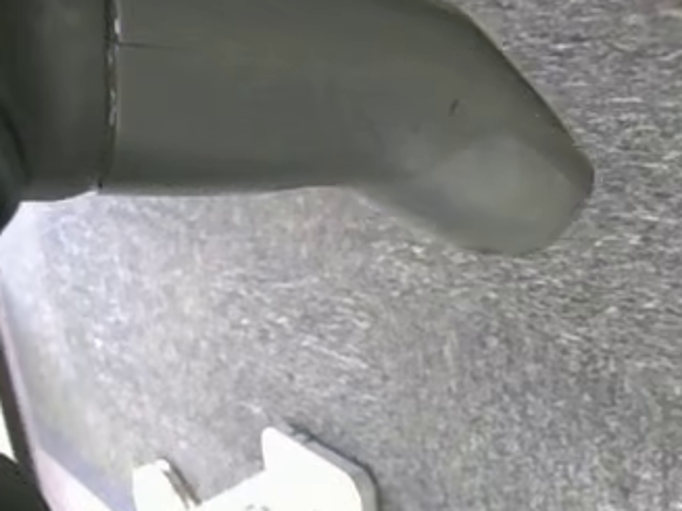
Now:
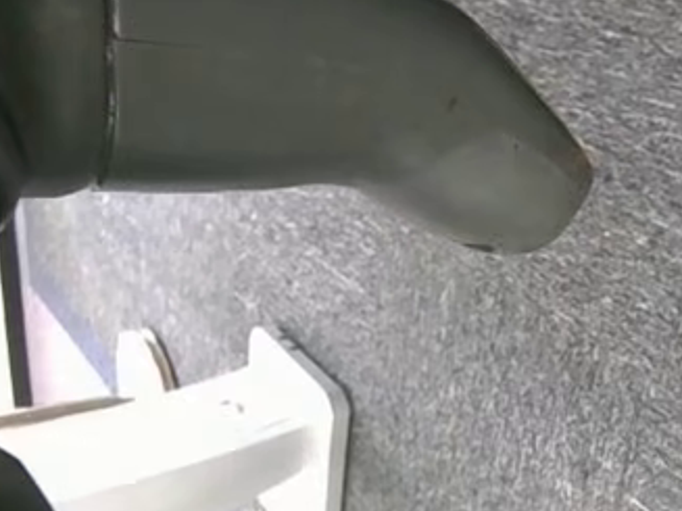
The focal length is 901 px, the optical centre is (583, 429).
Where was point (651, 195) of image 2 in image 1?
[635, 192]
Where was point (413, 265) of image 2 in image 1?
[411, 327]
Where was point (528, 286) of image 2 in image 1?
[530, 317]
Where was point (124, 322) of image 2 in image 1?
[137, 459]
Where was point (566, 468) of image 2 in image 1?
[604, 491]
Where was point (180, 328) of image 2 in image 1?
[192, 451]
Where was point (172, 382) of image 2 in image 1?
[193, 503]
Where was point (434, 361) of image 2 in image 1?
[450, 417]
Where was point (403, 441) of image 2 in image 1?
[434, 506]
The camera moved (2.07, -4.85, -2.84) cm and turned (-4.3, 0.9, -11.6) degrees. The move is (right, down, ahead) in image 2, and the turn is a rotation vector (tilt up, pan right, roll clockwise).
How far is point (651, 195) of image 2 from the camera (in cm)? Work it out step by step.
Match in image 1: (635, 192)
Lens distortion: small
Without the rotation = (635, 192) rotated by (4.3, -0.9, 11.6) degrees = (676, 133)
Parallax in y = 133 - 195 = -62 px
Pixels from centre = 133 - 429 = -296 px
Depth = (focal length × move down - pixels from centre × move ahead) / parallax = (901 × (-4.85) - (-296) × (-2.84)) / (-62) = (-4369.85 - 840.64) / (-62) = -5210.49 / (-62) = 84.0 cm
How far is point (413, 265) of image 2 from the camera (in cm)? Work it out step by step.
Match in image 1: (411, 327)
Lens distortion: small
Without the rotation = (411, 327) rotated by (4.3, -0.9, 11.6) degrees = (425, 223)
Parallax in y = 223 - 265 = -42 px
Pixels from centre = 223 - 429 = -206 px
Depth = (focal length × move down - pixels from centre × move ahead) / parallax = (901 × (-4.85) - (-206) × (-2.84)) / (-42) = (-4369.85 - 585.04) / (-42) = -4954.89 / (-42) = 118.0 cm
